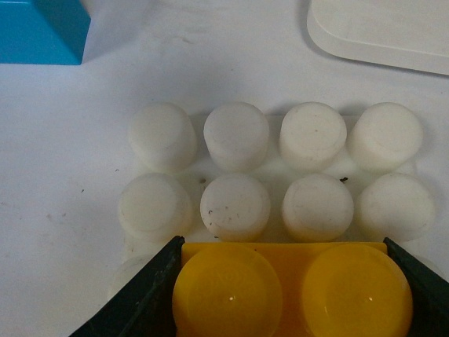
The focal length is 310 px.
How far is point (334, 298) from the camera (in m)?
0.069
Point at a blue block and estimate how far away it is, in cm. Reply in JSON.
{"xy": [42, 31], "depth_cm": 13.1}
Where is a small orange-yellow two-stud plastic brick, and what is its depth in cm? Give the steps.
Location: (337, 298)
Endpoints: (173, 301), (411, 301)
Size in the image = 411 - 173 = 238 px
Real size ≈ 5.5 cm
Depth = focal length × real size / size in the image = 310 × 5.5 / 238 = 7.2 cm
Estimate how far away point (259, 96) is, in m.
0.142
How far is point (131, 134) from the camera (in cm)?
11.4
